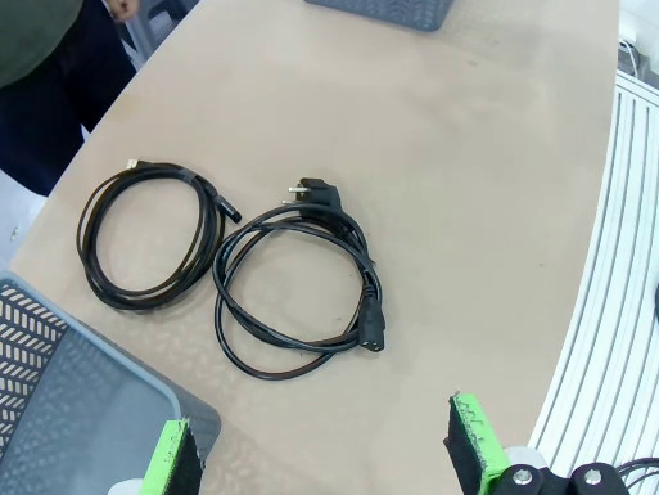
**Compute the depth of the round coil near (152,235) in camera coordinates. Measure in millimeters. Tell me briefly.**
The camera is 458 mm from the round coil near (152,235).

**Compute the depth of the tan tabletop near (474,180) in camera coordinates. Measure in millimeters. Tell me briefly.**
The camera is 488 mm from the tan tabletop near (474,180).

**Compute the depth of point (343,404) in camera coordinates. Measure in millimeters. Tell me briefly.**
The camera is 395 mm from point (343,404).

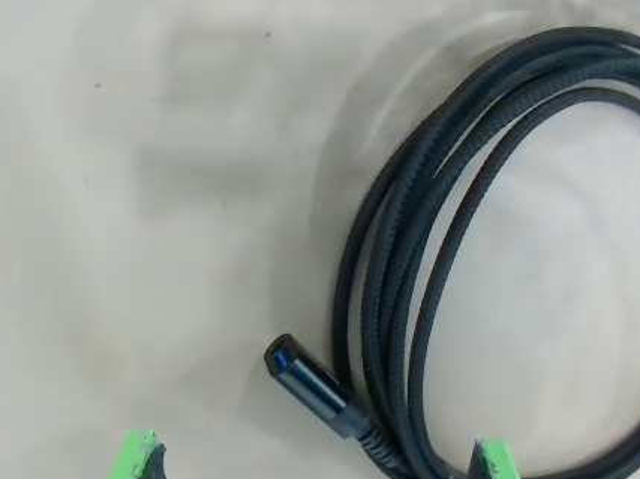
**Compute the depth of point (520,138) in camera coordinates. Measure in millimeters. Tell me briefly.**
The camera is 148 mm from point (520,138).

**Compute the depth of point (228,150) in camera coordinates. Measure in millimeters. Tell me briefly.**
The camera is 139 mm from point (228,150).

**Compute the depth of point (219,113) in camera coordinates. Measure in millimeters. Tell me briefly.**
The camera is 136 mm from point (219,113).

